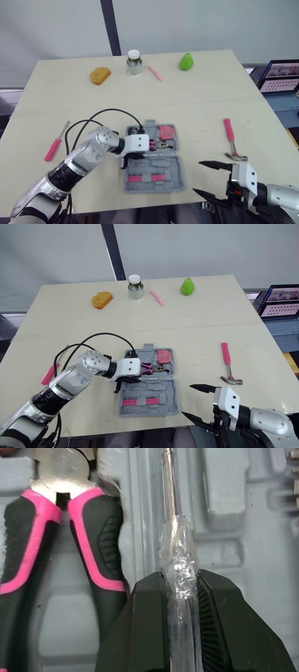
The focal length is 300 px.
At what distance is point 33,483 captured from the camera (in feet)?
0.409

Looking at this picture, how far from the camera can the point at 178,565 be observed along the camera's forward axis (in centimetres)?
9.3

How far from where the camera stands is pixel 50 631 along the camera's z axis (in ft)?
0.404

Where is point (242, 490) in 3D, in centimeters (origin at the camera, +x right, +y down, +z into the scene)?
(3.9, -3.0, 12.2)

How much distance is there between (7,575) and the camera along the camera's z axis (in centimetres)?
11.8

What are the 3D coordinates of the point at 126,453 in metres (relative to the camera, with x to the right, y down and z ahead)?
(-0.010, -0.047, 0.127)

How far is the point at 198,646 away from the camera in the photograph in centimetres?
8.5

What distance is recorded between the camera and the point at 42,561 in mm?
122

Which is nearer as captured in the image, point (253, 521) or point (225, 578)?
point (225, 578)

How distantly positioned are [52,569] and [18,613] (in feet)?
0.072

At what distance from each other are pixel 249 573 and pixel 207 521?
0.093ft

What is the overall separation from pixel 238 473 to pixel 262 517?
22mm

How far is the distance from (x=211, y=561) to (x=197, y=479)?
0.119 ft

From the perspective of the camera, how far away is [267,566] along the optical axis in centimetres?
12.3

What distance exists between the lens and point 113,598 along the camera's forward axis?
11.8cm

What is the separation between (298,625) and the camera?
0.120 m

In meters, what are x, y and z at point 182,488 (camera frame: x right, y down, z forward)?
(0.014, -0.030, 0.124)

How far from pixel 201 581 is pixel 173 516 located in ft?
0.089

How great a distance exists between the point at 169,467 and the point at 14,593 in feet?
0.258

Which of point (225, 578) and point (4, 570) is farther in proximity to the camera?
point (4, 570)

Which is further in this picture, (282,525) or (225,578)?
(282,525)
